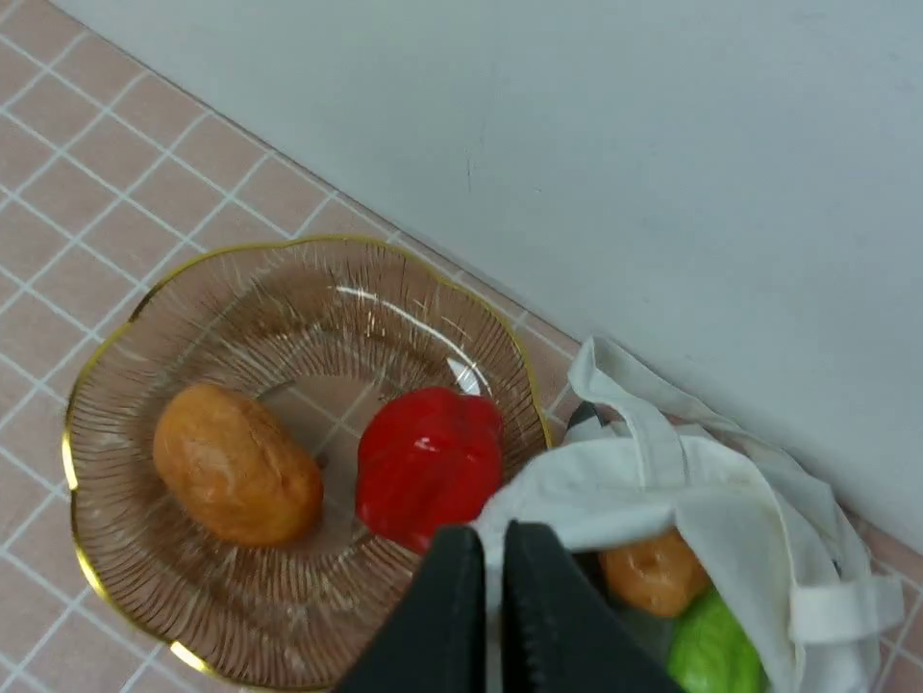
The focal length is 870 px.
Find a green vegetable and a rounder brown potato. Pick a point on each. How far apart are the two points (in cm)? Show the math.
Green vegetable: pixel (711, 662), depth ≈ 43.1 cm
Rounder brown potato: pixel (237, 470), depth ≈ 42.9 cm
Gap in the image plane ≈ 25.2 cm
Depth gap = 43.1 − 42.9 = 0.2 cm
Distance = √(gap in the image plane² + depth gap²) = √(25.2² + 0.2²) = 25.2 cm
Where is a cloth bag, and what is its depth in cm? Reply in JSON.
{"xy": [647, 477], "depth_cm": 39.4}
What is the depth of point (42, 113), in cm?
53.0
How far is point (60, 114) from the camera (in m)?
0.532
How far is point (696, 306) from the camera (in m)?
0.438
